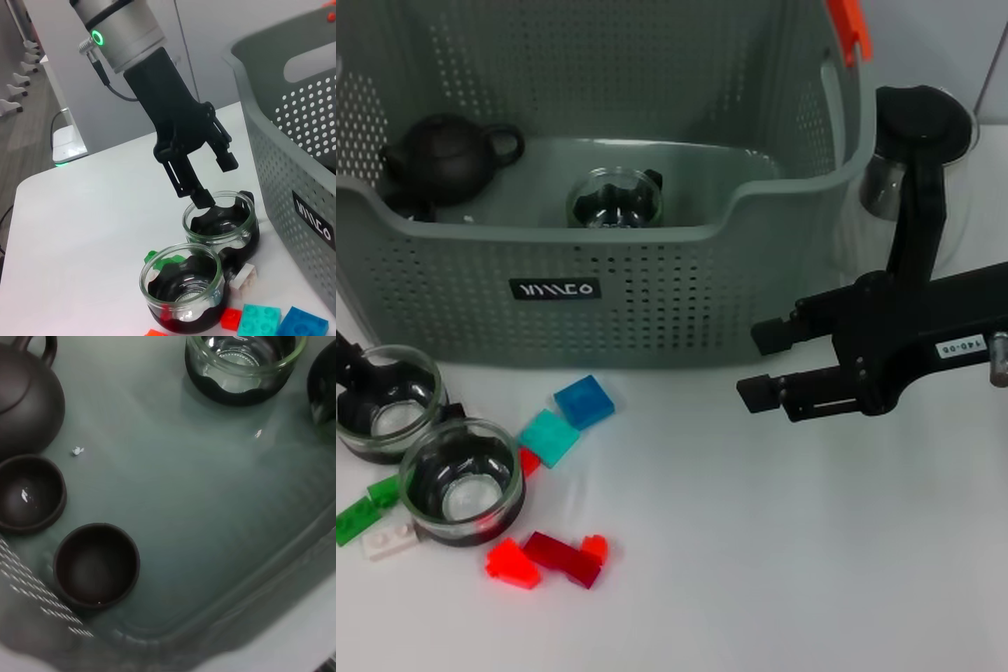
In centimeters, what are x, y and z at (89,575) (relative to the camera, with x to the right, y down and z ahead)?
(-4.7, 4.3, 25.5)

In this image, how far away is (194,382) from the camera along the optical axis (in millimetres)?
281

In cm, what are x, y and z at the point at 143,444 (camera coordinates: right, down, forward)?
(-1.7, -4.1, 29.4)

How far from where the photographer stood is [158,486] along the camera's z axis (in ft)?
0.931

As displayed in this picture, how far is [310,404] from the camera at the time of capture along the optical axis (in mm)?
281

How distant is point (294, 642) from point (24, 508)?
0.750 feet

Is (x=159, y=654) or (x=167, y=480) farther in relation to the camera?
(x=167, y=480)

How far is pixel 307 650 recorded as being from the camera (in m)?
0.070

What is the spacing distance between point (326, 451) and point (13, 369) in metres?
0.209

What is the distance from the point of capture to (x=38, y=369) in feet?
0.867

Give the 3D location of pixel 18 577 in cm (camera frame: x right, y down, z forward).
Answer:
(-6.2, 3.1, 17.7)

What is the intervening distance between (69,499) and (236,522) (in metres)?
0.109

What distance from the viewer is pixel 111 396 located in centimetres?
30.5

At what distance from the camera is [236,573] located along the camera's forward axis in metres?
0.265

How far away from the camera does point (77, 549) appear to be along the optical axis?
0.253 m

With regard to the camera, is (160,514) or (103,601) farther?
(160,514)

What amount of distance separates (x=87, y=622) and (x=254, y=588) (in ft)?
0.331

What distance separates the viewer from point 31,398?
256 millimetres

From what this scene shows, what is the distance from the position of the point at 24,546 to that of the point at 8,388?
0.312 ft

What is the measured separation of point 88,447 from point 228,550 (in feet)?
0.383
